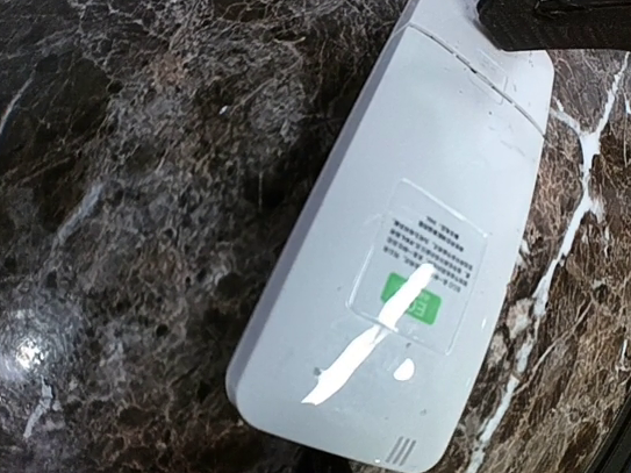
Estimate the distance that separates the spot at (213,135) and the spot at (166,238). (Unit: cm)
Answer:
approx. 2.7cm
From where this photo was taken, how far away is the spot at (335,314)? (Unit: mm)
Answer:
approx. 77mm
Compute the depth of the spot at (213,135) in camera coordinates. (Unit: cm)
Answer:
approx. 9.1cm
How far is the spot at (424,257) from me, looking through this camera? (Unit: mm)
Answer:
approx. 85mm
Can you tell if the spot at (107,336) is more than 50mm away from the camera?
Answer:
yes
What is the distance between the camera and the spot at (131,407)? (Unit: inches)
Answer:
approx. 3.2in
